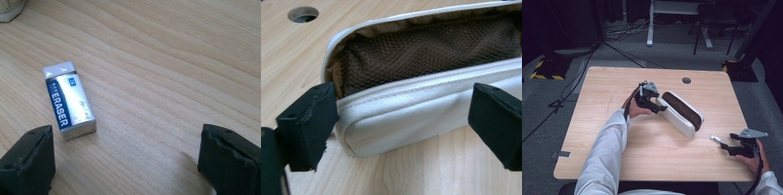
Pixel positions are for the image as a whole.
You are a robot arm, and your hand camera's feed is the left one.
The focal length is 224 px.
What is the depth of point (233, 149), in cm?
7.1
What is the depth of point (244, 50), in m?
0.14
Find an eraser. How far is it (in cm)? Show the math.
Pixel: (68, 101)
Endpoints: (52, 105), (85, 94)
Span in pixels = √((85 − 52)² + (105 − 94)²) = 35 px
Real span ≈ 1.7 cm
Depth = focal length × real span / span in pixels = 224 × 1.7 / 35 = 10.9 cm
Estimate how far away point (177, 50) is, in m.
0.14
